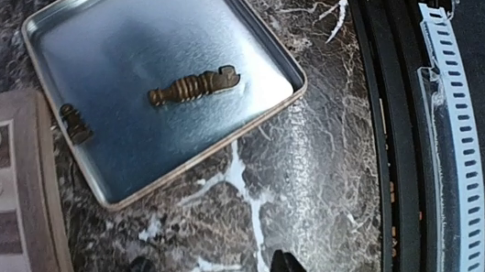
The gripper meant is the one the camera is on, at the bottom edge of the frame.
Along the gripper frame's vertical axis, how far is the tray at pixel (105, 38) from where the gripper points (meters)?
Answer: up by 0.037m
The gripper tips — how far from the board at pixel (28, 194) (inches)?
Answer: 5.7in
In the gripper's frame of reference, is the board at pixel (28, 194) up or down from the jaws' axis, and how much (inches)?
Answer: down by 1.6in
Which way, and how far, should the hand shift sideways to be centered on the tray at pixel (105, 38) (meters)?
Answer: left by 0.083m
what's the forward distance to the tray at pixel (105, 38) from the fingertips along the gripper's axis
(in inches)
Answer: 6.8in
